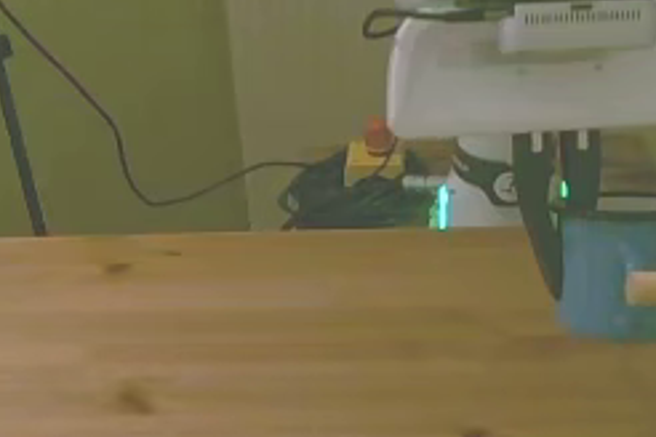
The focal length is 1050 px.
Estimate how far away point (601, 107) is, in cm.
60.7
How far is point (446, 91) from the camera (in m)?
0.602
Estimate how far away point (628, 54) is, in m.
0.605
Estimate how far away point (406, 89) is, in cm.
59.8
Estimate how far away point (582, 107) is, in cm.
60.7
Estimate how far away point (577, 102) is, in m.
0.606
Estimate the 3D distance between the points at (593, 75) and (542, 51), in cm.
3.2
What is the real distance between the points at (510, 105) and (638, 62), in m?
0.078
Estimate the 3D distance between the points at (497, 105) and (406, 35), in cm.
6.6
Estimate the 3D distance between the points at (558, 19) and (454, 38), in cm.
6.0
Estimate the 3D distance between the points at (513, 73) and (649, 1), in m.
0.088
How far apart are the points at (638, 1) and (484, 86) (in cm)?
10.1
